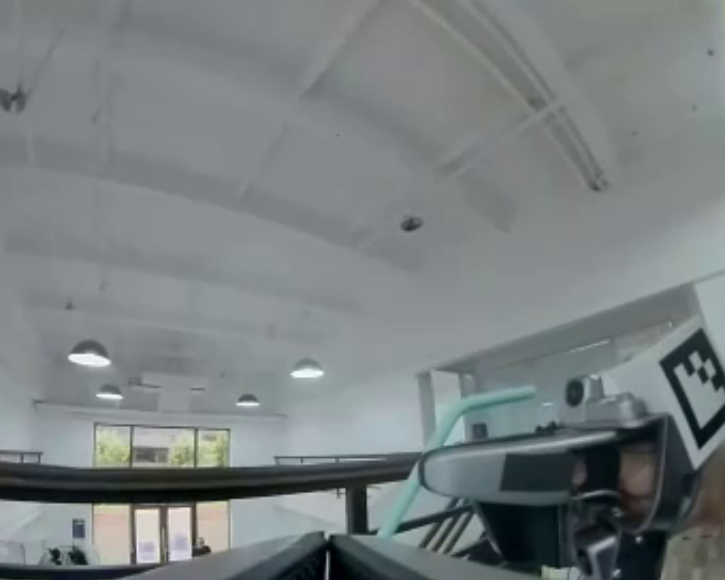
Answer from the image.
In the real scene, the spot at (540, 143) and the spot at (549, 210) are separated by 93 centimetres, point to point.
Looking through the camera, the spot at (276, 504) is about 664 centimetres away.
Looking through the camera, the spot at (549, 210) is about 373 centimetres away.
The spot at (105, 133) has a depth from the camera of 247 centimetres.
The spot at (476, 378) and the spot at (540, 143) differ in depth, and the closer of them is the spot at (540, 143).
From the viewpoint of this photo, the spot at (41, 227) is 305 centimetres away.
